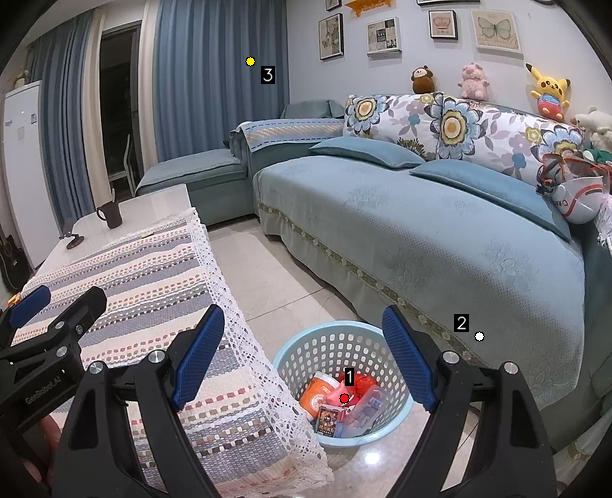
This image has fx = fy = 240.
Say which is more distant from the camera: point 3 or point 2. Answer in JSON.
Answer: {"result": "point 3"}
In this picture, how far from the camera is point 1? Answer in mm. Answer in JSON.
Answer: {"result_mm": 438}
